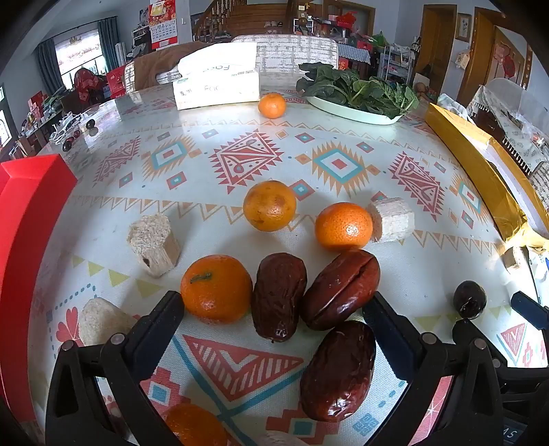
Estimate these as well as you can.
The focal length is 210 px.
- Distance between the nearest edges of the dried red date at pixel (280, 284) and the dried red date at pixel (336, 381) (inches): 0.5 inches
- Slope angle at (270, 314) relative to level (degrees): 21°
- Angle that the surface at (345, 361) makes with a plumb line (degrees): 65°
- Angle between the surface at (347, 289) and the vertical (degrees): 72°
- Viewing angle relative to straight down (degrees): 38°
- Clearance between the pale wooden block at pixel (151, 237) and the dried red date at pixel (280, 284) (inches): 2.2 inches
